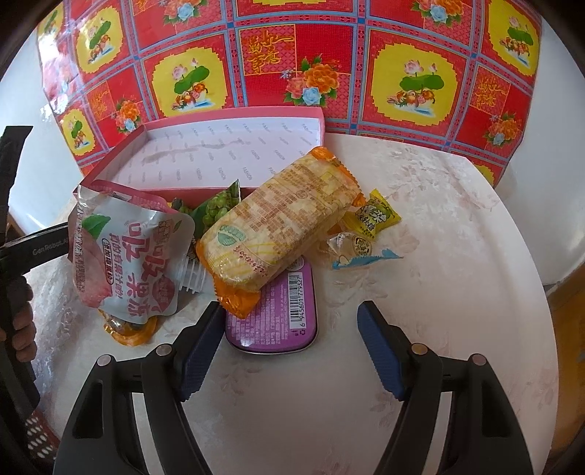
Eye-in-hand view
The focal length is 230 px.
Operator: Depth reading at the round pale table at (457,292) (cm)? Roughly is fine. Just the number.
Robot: 12
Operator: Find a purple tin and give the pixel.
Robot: (278,318)
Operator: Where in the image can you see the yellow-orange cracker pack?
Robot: (278,227)
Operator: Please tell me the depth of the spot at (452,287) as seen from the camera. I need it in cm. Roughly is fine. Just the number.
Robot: 12
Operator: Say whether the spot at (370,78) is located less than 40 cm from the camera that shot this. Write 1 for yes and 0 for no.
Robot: 1
